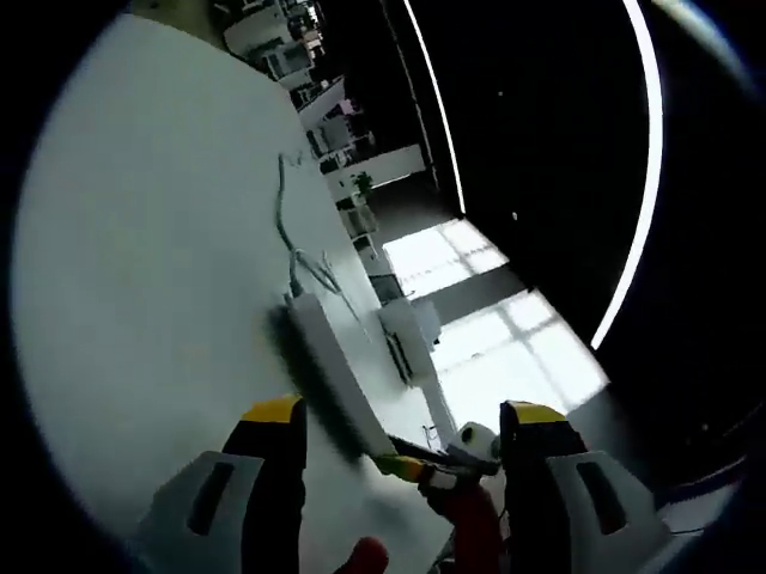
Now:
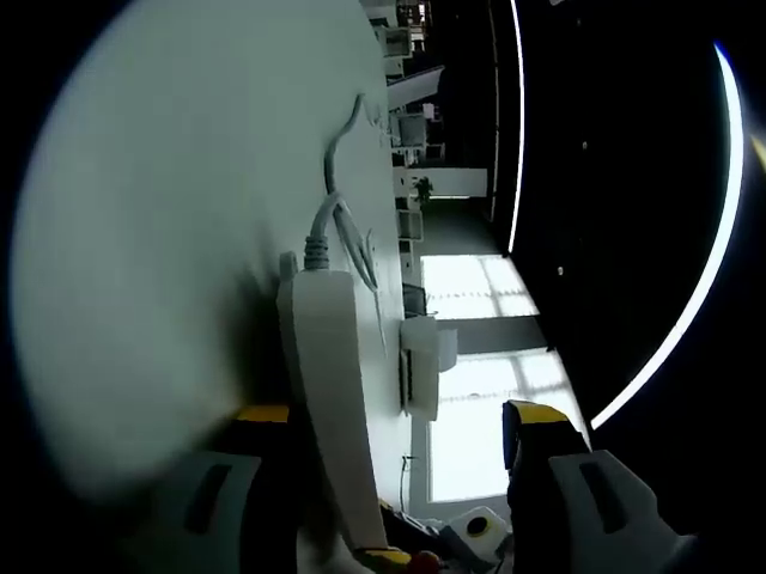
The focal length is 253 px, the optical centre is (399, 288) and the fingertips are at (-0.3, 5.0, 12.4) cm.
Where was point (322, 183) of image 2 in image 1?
[283, 242]
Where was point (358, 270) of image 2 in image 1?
[323, 285]
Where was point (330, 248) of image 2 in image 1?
[301, 280]
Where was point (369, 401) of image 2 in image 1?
[371, 395]
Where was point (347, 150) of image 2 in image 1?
[289, 205]
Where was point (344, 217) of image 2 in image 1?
[301, 255]
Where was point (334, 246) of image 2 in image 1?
[303, 277]
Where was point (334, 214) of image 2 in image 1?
[296, 258]
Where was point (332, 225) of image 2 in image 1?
[297, 265]
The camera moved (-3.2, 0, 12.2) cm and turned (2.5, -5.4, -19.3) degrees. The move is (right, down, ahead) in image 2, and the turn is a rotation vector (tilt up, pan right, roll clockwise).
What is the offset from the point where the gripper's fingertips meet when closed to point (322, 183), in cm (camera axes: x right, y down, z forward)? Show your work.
In image 1: (283, 242)
Lens distortion: small
Corrected for the turn = (283, 242) rotated by (-2.5, 5.4, 19.3) degrees = (330, 224)
Disparity in y = 224 - 183 = 41 px
Pixels from centre = 224 - 288 = -64 px
Depth = (focal length × move down - pixels from centre × move ahead) / disparity = (253 × 0 - (-64) × 12.2) / 41 = (0 - (-780.8)) / 41 = 780.8 / 41 = 19.0 cm
Right of the camera ≈ -6.4 cm
Down from the camera ≈ -8.7 cm
Offset = (right, down, depth) - fingertips = (-6.4, -8.7, 19.0) - (-0.3, 5.0, 12.4) = (-6.1, -13.7, 6.6) cm
Between the fingers? no
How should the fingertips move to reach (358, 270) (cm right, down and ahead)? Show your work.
In image 1: (323, 285)
Lens distortion: small
Corrected for the turn = (323, 285) rotated by (-2.5, 5.4, 19.3) degrees = (351, 275)
Disparity in x = 351 - 358 = -7 px, too small to triangulate
Depth ≈ 28.2 cm
Right of the camera = (x - centre x) × depth / focal length = (358 - 399) × 28.2 / 253 = -4.6 cm
Down from the camera = (y - centre y) × depth / focal length = (270 - 288) × 28.2 / 253 = -2.0 cm
Offset = (right, down, depth) - fingertips = (-4.6, -2.0, 28.2) - (-0.3, 5.0, 12.4) = (-4.3, -7.0, 15.8) cm
Between the fingers? no
